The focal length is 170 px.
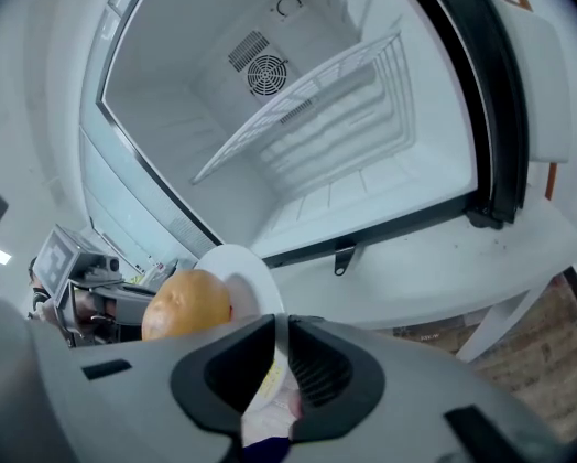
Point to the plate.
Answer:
[243, 276]

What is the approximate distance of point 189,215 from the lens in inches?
10.56

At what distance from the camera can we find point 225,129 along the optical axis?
0.35 m

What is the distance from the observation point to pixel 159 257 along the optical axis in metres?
1.82

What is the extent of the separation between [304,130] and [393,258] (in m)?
0.30

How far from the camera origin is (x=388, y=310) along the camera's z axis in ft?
0.49

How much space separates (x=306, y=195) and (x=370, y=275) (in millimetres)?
216

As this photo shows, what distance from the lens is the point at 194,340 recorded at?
6.4 cm

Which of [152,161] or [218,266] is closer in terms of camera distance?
[218,266]

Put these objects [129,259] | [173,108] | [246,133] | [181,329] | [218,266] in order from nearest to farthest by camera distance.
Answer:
[181,329] → [218,266] → [246,133] → [173,108] → [129,259]

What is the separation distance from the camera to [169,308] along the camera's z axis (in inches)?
4.18

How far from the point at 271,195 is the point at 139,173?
1192mm

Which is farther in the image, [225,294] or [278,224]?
[278,224]

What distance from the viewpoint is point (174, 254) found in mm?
1595

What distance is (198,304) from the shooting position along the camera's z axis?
0.11m

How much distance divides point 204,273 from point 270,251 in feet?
0.51

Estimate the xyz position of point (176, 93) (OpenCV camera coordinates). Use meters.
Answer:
(-0.246, -0.311, 0.261)

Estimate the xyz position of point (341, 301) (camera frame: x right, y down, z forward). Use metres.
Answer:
(0.066, 0.086, 0.191)
